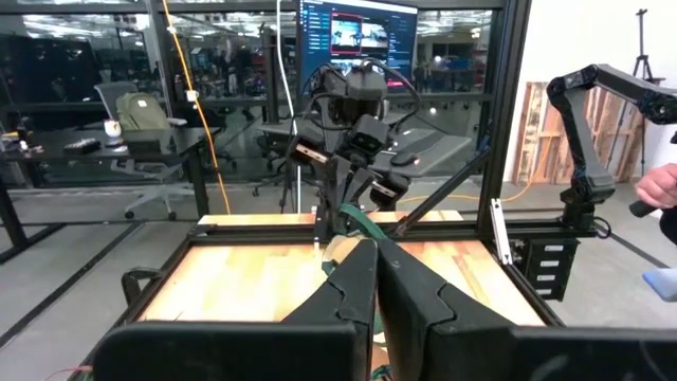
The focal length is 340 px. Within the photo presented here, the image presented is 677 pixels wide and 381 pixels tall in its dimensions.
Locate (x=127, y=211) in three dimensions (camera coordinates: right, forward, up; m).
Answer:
(-1.874, 2.976, -0.152)

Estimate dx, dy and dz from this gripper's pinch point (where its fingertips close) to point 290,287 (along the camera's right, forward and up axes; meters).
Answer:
(-0.114, 0.584, -0.170)

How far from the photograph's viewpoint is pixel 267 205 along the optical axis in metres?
3.09

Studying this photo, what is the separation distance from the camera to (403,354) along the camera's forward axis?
7.4 centimetres

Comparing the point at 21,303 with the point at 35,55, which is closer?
the point at 21,303

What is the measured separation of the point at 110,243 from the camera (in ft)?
8.31

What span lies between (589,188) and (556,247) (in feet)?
0.54

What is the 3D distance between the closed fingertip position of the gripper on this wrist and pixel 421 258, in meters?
0.71

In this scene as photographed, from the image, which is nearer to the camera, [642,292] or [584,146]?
[584,146]

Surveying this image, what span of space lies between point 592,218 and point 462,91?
3122mm

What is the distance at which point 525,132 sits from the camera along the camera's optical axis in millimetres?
3252

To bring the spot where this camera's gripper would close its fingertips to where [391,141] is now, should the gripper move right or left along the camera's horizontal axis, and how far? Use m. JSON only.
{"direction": "right", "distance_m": 0.065}

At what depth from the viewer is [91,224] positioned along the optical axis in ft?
9.30

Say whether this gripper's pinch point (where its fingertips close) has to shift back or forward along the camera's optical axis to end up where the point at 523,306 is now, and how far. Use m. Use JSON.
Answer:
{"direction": "forward", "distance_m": 0.521}

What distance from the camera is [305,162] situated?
53.2cm

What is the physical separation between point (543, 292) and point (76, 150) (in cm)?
233.4

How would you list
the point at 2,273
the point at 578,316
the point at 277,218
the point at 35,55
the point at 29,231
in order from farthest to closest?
1. the point at 35,55
2. the point at 29,231
3. the point at 2,273
4. the point at 578,316
5. the point at 277,218

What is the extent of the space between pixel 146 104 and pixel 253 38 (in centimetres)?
121.9

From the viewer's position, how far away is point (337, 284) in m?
0.07

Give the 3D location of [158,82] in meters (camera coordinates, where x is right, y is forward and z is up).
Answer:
(-1.868, 3.463, 1.139)

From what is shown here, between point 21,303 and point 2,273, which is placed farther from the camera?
point 2,273

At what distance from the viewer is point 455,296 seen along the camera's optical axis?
2.66 inches

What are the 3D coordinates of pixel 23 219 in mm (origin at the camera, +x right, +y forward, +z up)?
(-2711, 2891, -220)

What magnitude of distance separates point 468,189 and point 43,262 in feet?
11.04

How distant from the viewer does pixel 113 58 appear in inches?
133.07

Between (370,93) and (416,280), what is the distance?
484mm

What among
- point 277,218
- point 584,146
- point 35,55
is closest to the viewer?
point 584,146
